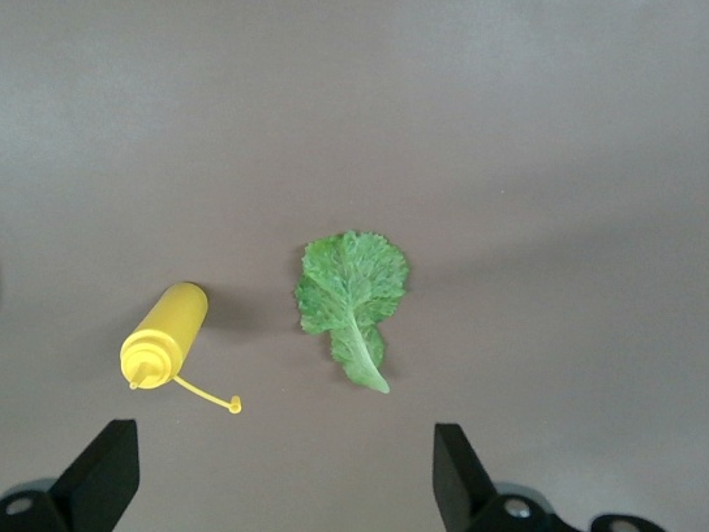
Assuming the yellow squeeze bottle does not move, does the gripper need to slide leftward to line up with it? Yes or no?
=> yes
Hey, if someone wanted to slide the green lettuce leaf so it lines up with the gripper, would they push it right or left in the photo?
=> left
